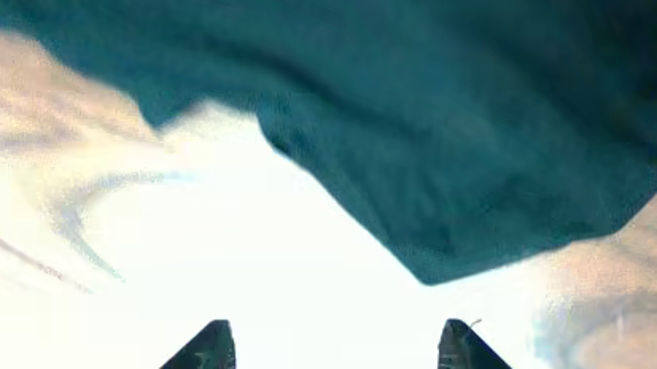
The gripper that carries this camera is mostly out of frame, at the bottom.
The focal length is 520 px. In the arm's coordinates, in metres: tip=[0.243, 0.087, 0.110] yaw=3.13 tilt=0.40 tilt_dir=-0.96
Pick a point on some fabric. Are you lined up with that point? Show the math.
Fabric: pixel (471, 45)
Where the gripper would land: (410, 226)
Offset right in the picture ≈ 0.022 m
Offset up in the picture ≈ 0.072 m
Picture right, in the arm's axes = (cos(yaw), sin(yaw)) = (cos(3.13), sin(3.13)) = (-1.000, 0.012)
Picture up, in the arm's axes = (-sin(yaw), cos(yaw)) = (-0.012, -1.000)
Move = offset right · picture right + offset up · picture up = 0.022 · (-1.000, 0.012) + 0.072 · (-0.012, -1.000) = (-0.023, -0.072) m
Target = tip + move = (0.243, 0.087) + (-0.023, -0.072) = (0.220, 0.015) m
Distance to move = √((-0.023)² + (-0.072)²) = 0.076 m
Lined up (within 0.02 m)? 0.076 ≥ 0.02, so no
